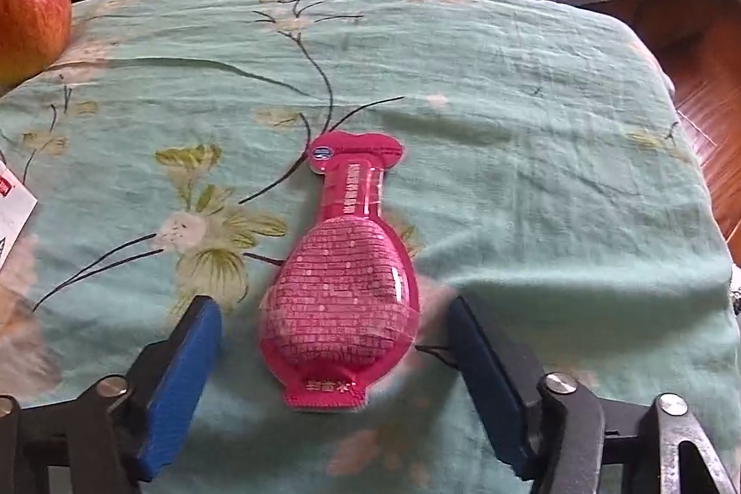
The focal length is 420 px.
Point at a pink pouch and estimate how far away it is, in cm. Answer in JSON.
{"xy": [340, 308], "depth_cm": 10.7}
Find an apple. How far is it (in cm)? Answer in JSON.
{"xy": [21, 25], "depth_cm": 21.6}
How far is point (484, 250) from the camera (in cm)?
13.0
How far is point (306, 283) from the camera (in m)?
0.114
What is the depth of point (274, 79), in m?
0.201
